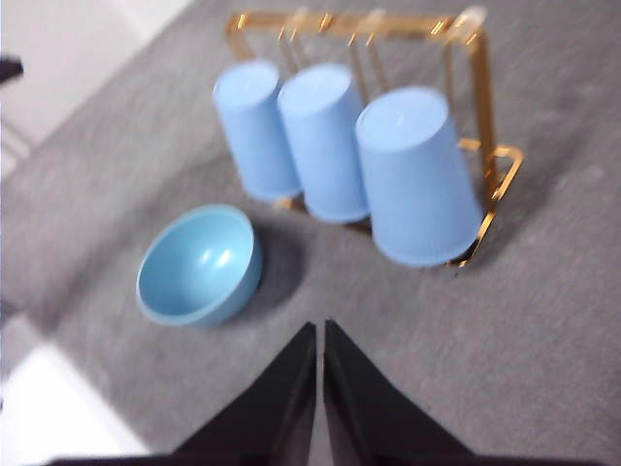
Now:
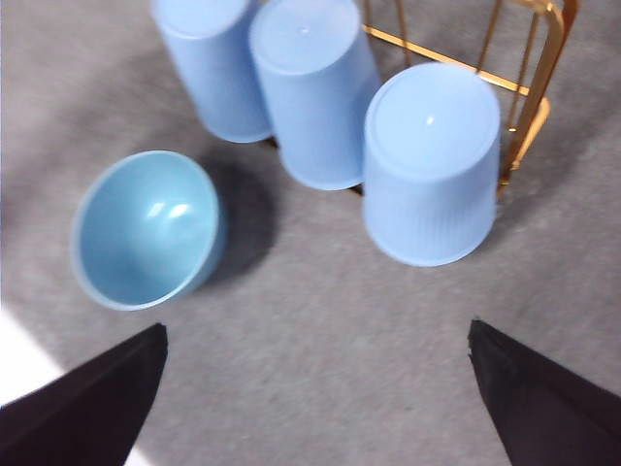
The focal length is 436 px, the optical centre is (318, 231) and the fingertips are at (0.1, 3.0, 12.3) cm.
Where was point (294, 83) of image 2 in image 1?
[308, 121]
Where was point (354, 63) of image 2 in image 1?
[349, 104]
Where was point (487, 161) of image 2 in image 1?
[444, 134]
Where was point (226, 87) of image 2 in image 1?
[264, 149]
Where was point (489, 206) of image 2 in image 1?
[471, 203]
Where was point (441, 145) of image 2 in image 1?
[410, 127]
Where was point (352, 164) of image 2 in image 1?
[360, 193]
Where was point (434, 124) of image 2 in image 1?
[404, 118]
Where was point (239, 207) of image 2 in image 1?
[273, 257]
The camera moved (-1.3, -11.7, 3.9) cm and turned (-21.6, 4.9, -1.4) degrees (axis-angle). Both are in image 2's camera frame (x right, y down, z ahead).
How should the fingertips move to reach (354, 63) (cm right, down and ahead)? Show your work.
Match in image 1: (349, 104)
Lens distortion: small
With the camera's turn undone = (349, 104) rotated by (21.6, -4.9, 1.4) degrees = (320, -106)
Shift in y = -106 - 63 = -169 px
Pixels from centre = -106 - 231 = -337 px
Depth = (focal length * move down - pixels from centre * move ahead) / shift = (436 * (-11.7) - (-337) * 3.9) / (-169) = (-5101.2 - (-1314.3)) / (-169) = -3786.9 / (-169) = 22.4 cm
Right of the camera = (x - centre x) * depth / focal length = (354 - 318) * 22.4 / 436 = 1.8 cm
Down from the camera = (y - centre y) * depth / focal length = (63 - 231) * 22.4 / 436 = -8.6 cm
From the fingertips = (right, down, depth) - fingertips = (1.8, -8.6, 22.4) - (0.1, 3.0, 12.3) = (1.7, -11.6, 10.1) cm
Between the fingers? no
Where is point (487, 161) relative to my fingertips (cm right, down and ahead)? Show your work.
Match in image 1: (444, 134)
Lens distortion: small
With the camera's turn undone = (444, 134) rotated by (21.6, -4.9, 1.4) degrees = (427, -56)
Shift in y = -56 - 161 = -217 px
Pixels from centre = -56 - 231 = -287 px
Depth = (focal length * move down - pixels from centre * move ahead) / shift = (436 * (-11.7) - (-287) * 3.9) / (-217) = (-5101.2 - (-1119.3)) / (-217) = -3981.9 / (-217) = 18.3 cm
Right of the camera = (x - centre x) * depth / focal length = (487 - 318) * 18.3 / 436 = 7.1 cm
Down from the camera = (y - centre y) * depth / focal length = (161 - 231) * 18.3 / 436 = -2.9 cm
From the fingertips = (right, down, depth) - fingertips = (7.1, -2.9, 18.3) - (0.1, 3.0, 12.3) = (7.0, -5.9, 6.0) cm
Between the fingers? no
